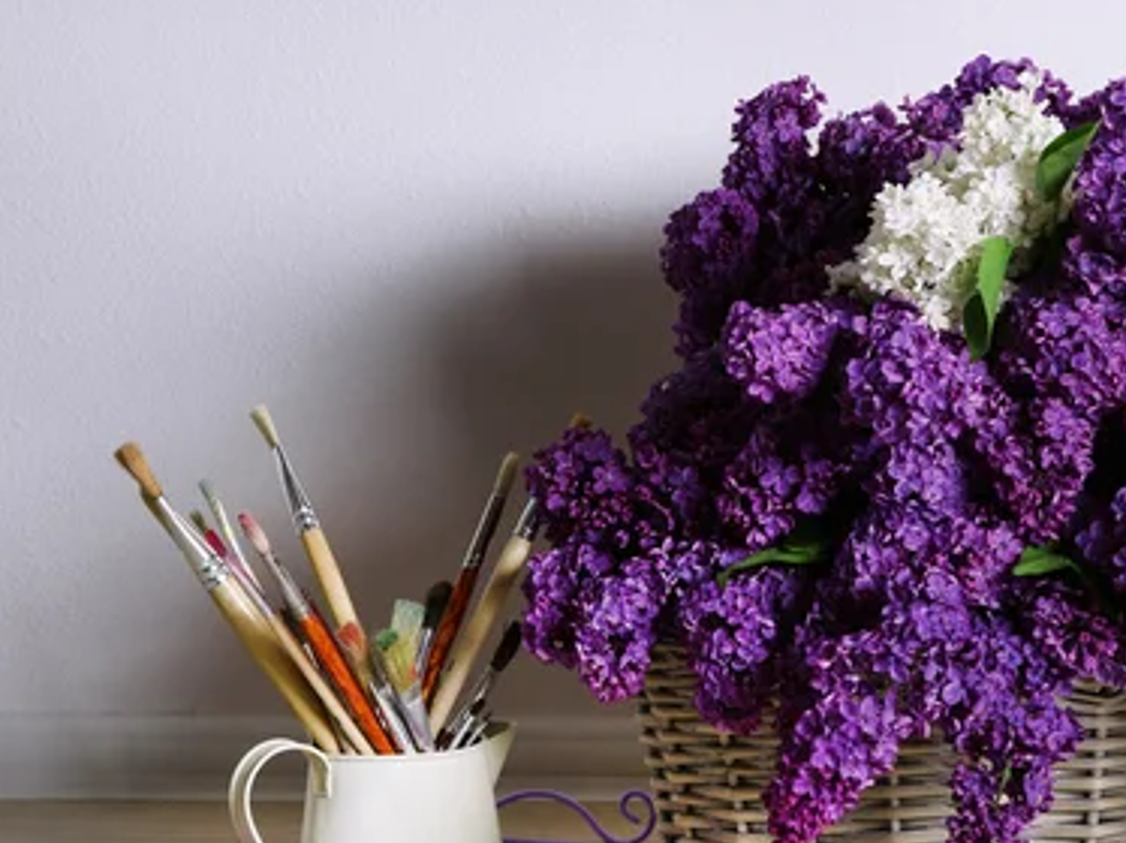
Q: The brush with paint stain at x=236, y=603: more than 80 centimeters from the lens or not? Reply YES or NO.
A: YES
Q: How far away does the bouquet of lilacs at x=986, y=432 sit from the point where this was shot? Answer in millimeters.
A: approximately 1572 millimeters
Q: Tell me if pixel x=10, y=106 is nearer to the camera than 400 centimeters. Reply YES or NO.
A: YES
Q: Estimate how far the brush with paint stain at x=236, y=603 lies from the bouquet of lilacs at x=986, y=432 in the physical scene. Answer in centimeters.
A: approximately 39 centimeters
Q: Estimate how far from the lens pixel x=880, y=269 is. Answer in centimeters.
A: approximately 161 centimeters
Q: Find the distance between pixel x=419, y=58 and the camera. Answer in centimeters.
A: approximately 219 centimeters
